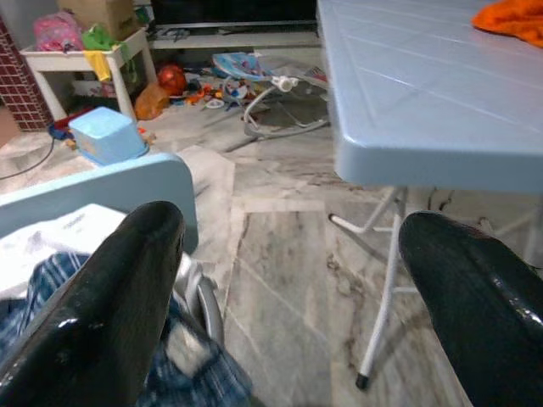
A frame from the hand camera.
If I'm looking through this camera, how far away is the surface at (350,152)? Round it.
The range from the camera to the surface at (350,152) is 31 centimeters.
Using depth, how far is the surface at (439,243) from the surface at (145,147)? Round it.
In the real scene, the surface at (439,243) and the surface at (145,147) are separated by 174 centimeters, point to point.
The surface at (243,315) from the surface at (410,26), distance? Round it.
Measured in 3D, the distance from the surface at (243,315) to the surface at (410,26) is 83 centimeters.
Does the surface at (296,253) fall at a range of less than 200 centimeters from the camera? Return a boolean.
True
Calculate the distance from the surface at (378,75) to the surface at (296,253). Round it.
The distance separating the surface at (378,75) and the surface at (296,253) is roughly 84 centimeters.
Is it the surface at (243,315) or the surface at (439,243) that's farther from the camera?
Between the surface at (439,243) and the surface at (243,315), the one that lies farther from the camera is the surface at (243,315).
